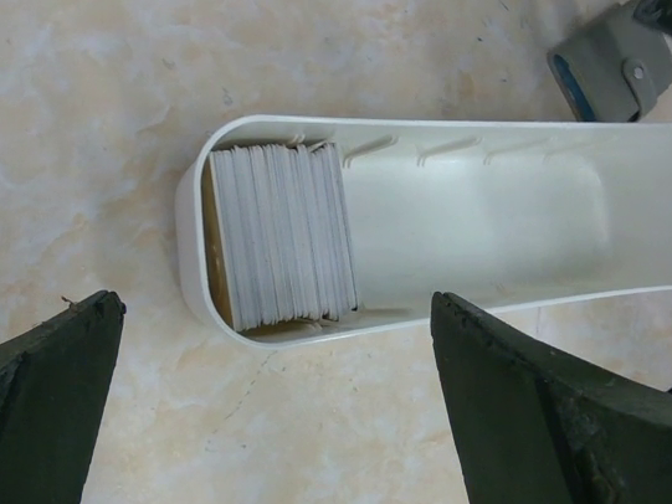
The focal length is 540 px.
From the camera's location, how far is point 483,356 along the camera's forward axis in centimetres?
11.7

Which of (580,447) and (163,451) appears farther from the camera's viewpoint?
(163,451)

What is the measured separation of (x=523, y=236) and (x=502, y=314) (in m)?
0.059

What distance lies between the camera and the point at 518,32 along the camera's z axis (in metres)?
0.410

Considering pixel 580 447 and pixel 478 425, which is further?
pixel 478 425

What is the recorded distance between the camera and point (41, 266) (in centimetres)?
25.9

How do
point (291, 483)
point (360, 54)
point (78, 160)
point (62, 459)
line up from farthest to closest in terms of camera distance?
point (360, 54) > point (291, 483) > point (78, 160) > point (62, 459)

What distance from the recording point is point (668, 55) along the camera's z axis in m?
0.453

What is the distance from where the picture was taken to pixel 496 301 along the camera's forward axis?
0.373 m

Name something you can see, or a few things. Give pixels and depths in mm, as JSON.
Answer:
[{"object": "card holder", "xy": [612, 62], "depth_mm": 424}]

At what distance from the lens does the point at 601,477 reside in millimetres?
77

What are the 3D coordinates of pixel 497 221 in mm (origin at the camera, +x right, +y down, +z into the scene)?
(112, -22, 391)

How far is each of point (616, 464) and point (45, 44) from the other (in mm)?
302

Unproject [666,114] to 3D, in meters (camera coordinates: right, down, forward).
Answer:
(0.275, -0.116, 0.477)

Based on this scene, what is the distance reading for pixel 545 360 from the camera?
0.328 feet

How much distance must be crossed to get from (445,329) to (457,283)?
23.7 cm

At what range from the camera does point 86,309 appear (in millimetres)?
122

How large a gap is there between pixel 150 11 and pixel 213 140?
4.86 inches
